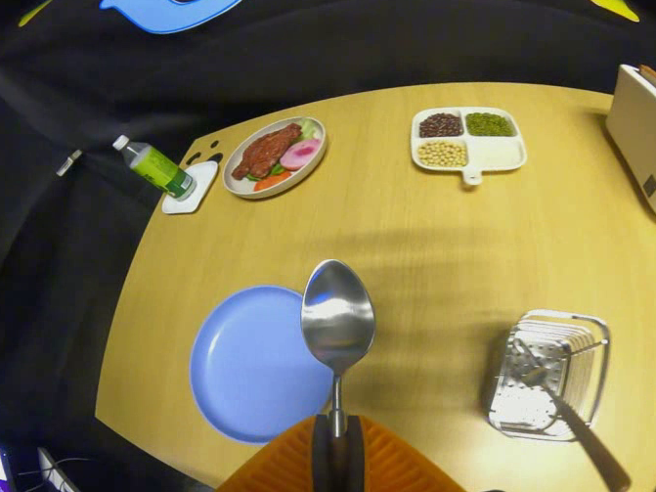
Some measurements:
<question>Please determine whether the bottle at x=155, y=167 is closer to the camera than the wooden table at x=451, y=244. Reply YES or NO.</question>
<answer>NO</answer>
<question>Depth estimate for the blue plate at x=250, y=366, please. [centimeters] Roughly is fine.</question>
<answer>About 36 centimeters from the camera.</answer>
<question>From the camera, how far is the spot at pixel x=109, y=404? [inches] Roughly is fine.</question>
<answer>Looks like 18 inches.</answer>
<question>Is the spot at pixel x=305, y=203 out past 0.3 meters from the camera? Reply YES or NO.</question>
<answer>YES</answer>
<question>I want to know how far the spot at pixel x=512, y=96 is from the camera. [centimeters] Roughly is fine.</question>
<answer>45 centimeters.</answer>
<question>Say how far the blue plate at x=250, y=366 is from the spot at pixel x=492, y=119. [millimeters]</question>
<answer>Just about 526 millimeters.</answer>
